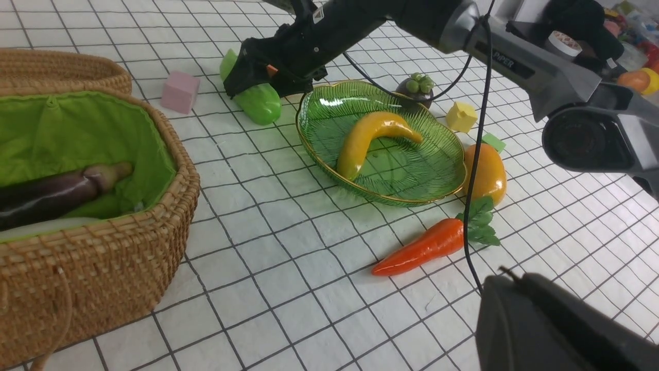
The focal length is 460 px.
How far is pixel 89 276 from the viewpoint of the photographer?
0.315 m

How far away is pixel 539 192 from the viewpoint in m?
0.767

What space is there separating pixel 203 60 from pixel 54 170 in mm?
336

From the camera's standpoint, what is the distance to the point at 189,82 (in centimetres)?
58.8

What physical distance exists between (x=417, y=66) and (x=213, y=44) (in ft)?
1.344

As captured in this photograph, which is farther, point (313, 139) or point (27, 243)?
point (313, 139)

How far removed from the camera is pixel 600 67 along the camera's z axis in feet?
4.405

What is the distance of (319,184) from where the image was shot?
1.962ft

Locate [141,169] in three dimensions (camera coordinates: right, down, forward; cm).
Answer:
(-17.1, -1.9, 41.6)

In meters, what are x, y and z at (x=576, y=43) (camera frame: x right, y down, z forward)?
(0.701, -0.426, 1.350)

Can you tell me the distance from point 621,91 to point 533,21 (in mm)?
1004

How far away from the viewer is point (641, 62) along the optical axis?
1.500 meters

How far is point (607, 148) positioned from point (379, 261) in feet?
0.857

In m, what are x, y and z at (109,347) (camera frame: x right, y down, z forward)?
(-0.181, 0.126, 0.377)

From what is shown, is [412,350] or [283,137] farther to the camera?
[283,137]

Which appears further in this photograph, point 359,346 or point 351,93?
point 351,93

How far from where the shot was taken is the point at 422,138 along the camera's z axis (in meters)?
0.715

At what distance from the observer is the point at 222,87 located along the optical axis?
0.667 meters

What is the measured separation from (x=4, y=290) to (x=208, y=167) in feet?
0.966

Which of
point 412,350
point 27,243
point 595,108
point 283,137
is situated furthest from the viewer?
point 283,137

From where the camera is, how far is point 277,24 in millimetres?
854

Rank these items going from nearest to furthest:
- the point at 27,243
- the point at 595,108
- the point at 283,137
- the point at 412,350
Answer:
the point at 27,243 → the point at 595,108 → the point at 412,350 → the point at 283,137

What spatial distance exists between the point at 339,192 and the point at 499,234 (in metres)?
0.238
